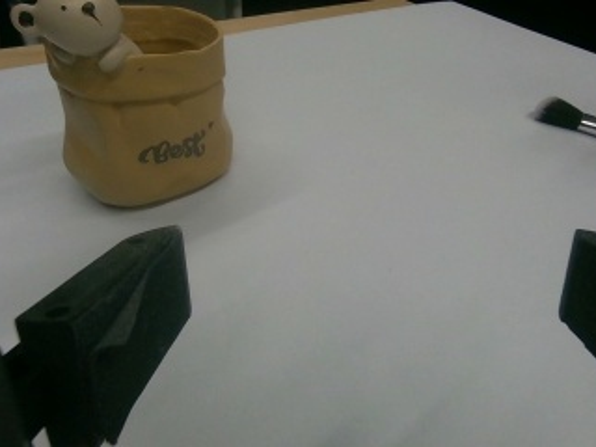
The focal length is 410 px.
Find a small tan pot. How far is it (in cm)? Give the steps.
Pixel: (148, 133)
Opposite edges: (66, 117), (222, 91)
Span in the image = √((222 − 66)² + (117 − 91)²) = 158 px
Physical span ≈ 7.0 cm
Depth = focal length × physical span / span in the image = 410 × 7.0 / 158 = 18.2 cm
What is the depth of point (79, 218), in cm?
19.9
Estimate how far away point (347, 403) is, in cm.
14.9
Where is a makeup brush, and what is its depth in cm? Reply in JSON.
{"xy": [555, 112], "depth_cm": 33.8}
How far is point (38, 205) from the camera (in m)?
0.20
